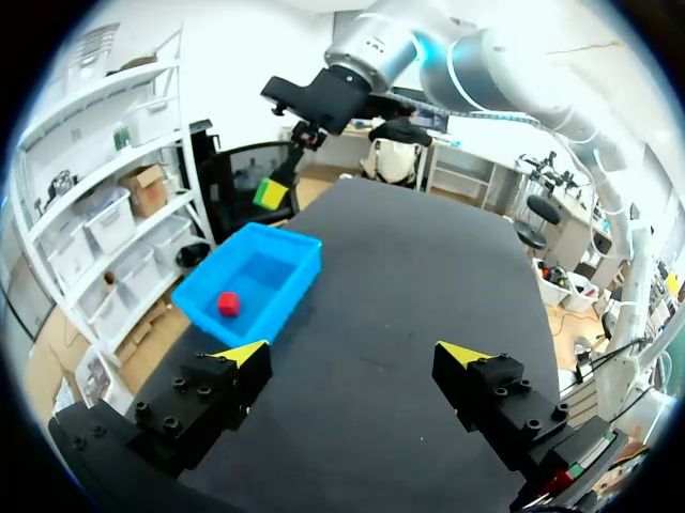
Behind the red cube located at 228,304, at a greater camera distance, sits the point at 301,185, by 2.20 meters.
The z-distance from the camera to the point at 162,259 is 1.06 meters.
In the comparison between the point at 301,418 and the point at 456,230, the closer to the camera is the point at 301,418.
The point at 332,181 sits 2.68 meters from the camera.
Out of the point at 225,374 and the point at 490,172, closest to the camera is the point at 225,374.
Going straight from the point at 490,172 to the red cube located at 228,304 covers 3.10 meters.
